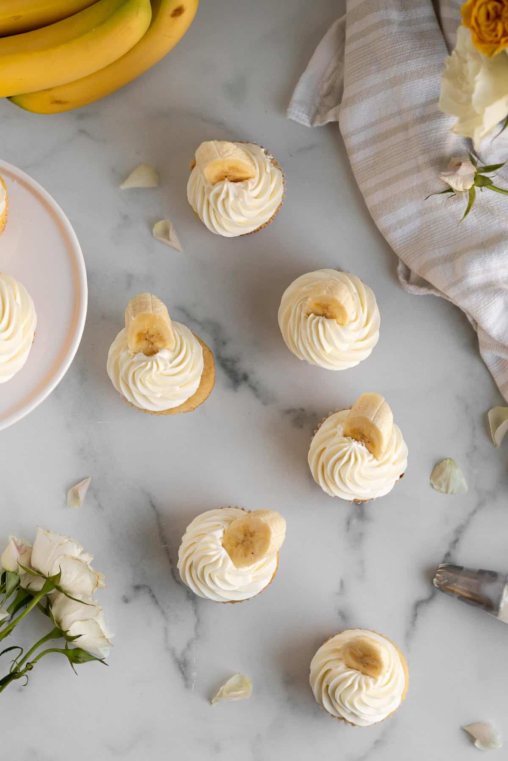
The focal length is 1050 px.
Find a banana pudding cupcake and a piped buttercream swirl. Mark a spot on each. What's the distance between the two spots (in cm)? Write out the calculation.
Banana pudding cupcake: at (159, 360), depth ~ 66.8 cm
Piped buttercream swirl: at (327, 329), depth ~ 67.8 cm
Offset in the image plane ~ 10.9 cm
Depth offset = 67.8 - 66.8 = 1.0 cm
Total distance = sqrt(offset in the image plane**2 + depth offset**2) = sqrt(10.9**2 + 1.0**2) = 10.9 cm
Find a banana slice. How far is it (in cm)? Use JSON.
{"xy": [147, 325], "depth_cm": 66.8}
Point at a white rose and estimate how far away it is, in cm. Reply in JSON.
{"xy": [63, 562], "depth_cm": 65.5}
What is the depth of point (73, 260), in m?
0.676
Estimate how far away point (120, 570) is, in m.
0.706
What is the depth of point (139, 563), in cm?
70.8
